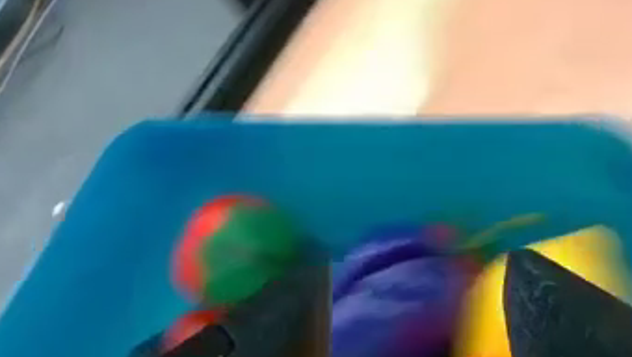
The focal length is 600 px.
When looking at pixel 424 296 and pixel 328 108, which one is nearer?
pixel 424 296

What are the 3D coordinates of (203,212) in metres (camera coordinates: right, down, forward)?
(-0.039, 0.012, 0.218)

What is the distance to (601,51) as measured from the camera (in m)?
0.23

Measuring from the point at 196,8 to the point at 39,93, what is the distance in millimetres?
683

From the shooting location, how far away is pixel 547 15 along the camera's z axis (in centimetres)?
25.0

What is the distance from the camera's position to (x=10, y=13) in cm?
262.6

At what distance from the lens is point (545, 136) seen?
5.65 inches

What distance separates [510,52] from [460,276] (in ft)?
0.45

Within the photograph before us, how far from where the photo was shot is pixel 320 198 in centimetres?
20.5

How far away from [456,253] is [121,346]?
0.435 feet

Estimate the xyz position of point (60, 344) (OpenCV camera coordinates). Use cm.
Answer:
(-8.4, 5.5, 20.8)

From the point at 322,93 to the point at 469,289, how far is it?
16.4cm

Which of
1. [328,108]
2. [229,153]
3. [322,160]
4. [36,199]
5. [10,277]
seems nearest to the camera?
[322,160]

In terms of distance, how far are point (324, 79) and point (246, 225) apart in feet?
0.37

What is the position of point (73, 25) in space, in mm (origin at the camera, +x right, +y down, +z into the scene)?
(-989, -629, 2551)

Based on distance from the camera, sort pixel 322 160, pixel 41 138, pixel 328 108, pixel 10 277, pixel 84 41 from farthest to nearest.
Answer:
pixel 84 41 > pixel 41 138 > pixel 10 277 > pixel 328 108 > pixel 322 160

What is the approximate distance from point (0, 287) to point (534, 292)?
1.90 meters

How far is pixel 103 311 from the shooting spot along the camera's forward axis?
0.716 feet

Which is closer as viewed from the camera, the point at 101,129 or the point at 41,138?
the point at 101,129

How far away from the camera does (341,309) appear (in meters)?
0.15

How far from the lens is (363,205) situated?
0.20m

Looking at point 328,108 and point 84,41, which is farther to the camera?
point 84,41

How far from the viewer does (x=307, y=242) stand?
8.51 inches
